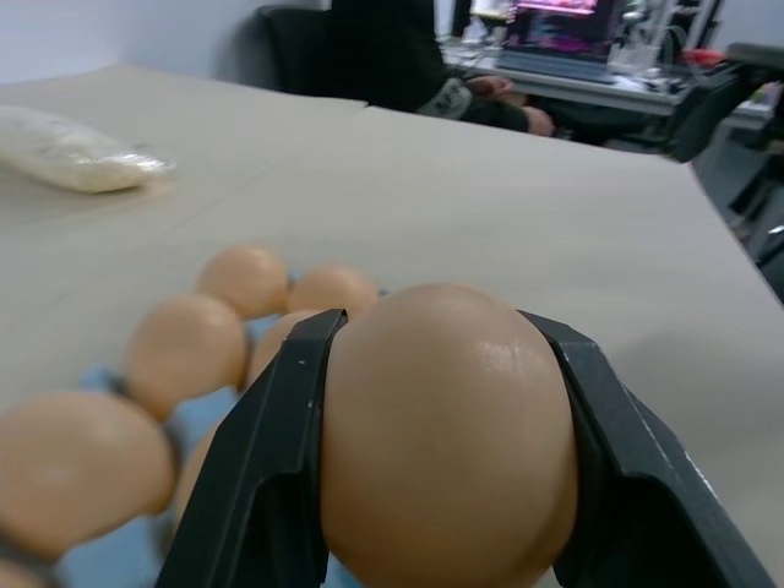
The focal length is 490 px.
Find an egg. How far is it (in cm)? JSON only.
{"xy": [186, 352], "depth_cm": 16.9}
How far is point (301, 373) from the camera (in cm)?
7.1
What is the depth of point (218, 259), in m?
0.22
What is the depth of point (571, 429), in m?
0.07
